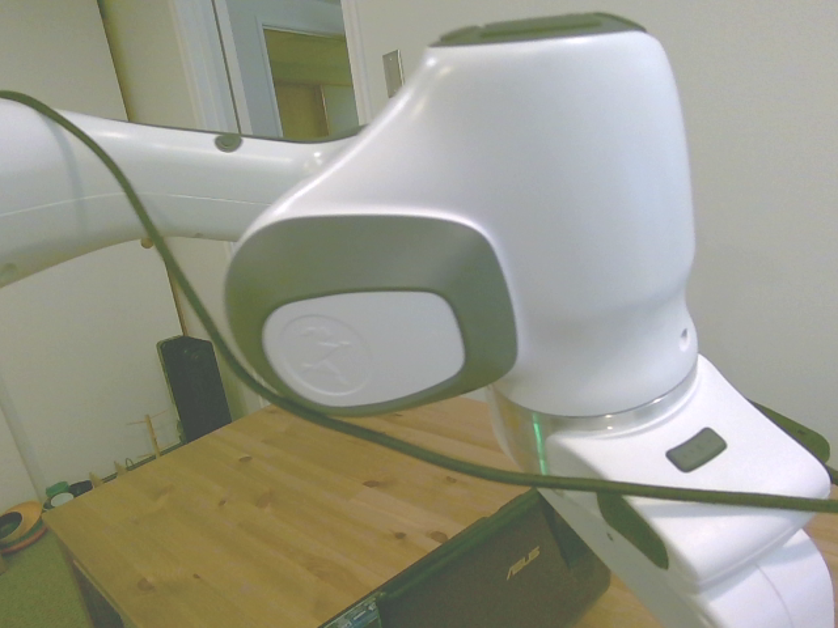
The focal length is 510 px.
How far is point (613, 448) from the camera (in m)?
0.19
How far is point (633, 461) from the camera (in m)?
0.18
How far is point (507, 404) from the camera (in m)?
0.22
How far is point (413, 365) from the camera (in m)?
0.17
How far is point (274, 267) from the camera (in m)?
0.17
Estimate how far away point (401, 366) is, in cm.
17.6
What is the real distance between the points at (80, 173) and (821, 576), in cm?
35.5
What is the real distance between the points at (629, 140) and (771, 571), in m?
0.15
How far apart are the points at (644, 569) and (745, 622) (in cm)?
5.7
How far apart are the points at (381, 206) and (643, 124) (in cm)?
8.2
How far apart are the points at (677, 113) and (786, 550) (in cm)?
15.0
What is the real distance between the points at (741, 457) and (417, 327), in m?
0.12
